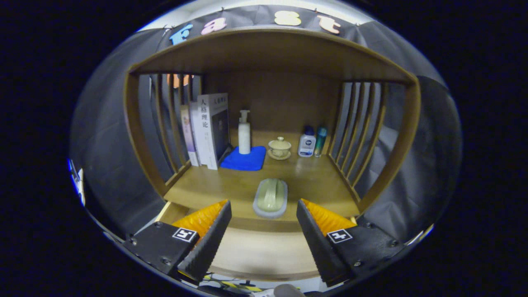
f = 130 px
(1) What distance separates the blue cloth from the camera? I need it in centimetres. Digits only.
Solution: 46.8
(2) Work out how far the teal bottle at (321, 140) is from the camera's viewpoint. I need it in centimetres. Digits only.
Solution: 49.6
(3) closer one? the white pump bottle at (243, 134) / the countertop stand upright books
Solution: countertop stand upright books
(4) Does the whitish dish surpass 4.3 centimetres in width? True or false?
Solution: True
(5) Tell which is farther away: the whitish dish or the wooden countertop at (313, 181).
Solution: whitish dish
